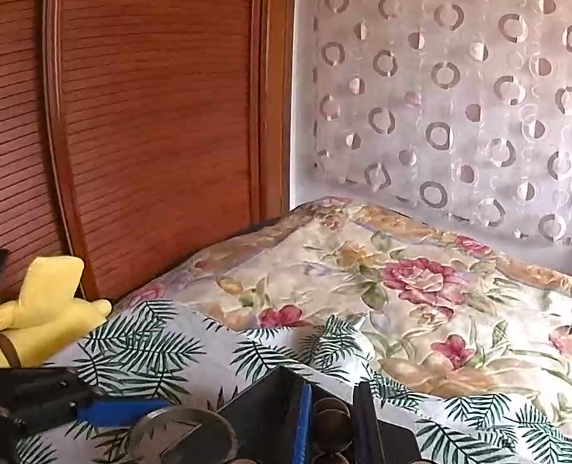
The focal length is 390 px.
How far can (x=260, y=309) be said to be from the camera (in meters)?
0.909

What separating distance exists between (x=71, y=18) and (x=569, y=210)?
6.819 ft

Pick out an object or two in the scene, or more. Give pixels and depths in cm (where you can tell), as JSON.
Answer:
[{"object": "box", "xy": [264, 397], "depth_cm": 29.6}, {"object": "bangle", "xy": [181, 442]}, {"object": "yellow plush toy", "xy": [41, 314], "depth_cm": 59.4}, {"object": "wooden wardrobe", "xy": [16, 91]}]

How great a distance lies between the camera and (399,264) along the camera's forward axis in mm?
1157

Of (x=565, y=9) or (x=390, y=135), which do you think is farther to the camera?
(x=390, y=135)

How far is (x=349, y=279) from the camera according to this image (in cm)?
107.4

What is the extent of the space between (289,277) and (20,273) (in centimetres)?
70.5

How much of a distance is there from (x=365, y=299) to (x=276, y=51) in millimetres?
1594

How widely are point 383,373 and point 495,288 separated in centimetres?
53.3

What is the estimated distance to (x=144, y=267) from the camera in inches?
42.84

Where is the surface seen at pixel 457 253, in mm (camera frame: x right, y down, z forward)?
(563, 58, 1214)

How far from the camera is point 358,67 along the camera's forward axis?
6.572 ft

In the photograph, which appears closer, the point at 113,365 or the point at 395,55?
the point at 113,365

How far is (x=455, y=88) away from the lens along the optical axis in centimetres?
173.7

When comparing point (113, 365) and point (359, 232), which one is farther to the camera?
point (359, 232)

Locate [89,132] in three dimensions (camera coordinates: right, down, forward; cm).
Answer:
(-47.8, -25.7, 85.2)

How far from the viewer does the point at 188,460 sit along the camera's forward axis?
0.749 feet

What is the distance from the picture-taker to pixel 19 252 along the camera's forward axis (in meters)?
0.786
